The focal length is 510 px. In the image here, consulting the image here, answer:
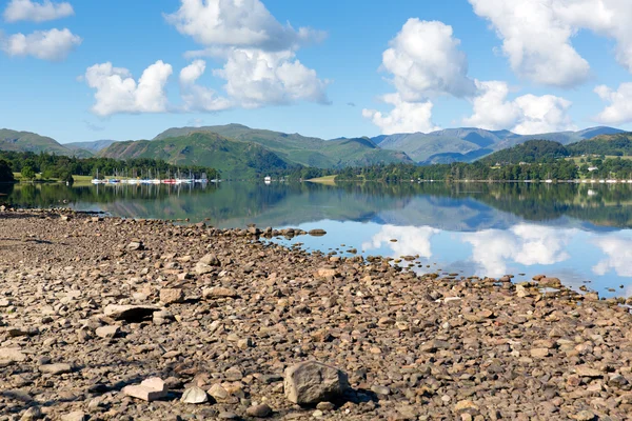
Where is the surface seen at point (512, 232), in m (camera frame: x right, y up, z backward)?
(22.84, -2.51, -59.72)

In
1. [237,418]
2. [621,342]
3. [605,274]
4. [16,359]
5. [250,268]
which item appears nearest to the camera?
[237,418]

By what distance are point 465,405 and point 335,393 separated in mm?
2990

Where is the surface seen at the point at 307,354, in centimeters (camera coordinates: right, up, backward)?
(-26, -416, -1488)

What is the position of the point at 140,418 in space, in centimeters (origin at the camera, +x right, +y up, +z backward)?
(-350, -415, -1024)

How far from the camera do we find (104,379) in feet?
39.9

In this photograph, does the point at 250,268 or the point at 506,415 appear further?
the point at 250,268

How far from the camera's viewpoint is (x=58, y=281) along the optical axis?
23141mm

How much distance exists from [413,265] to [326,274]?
10.7 meters

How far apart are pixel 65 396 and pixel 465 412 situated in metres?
8.72

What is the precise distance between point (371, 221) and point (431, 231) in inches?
563

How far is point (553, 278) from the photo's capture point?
30.9m

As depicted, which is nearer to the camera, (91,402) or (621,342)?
(91,402)

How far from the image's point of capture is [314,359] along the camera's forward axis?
14.5 metres

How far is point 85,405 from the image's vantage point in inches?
419

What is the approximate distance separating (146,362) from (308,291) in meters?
10.9

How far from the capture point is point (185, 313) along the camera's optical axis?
18.7 metres

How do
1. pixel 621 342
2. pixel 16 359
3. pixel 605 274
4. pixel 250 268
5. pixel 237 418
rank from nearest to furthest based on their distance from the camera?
pixel 237 418 → pixel 16 359 → pixel 621 342 → pixel 250 268 → pixel 605 274

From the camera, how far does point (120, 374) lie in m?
12.5

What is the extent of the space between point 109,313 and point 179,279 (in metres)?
7.85

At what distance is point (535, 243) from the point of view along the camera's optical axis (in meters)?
49.9

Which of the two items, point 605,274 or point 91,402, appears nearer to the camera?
point 91,402

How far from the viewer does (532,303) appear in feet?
75.0
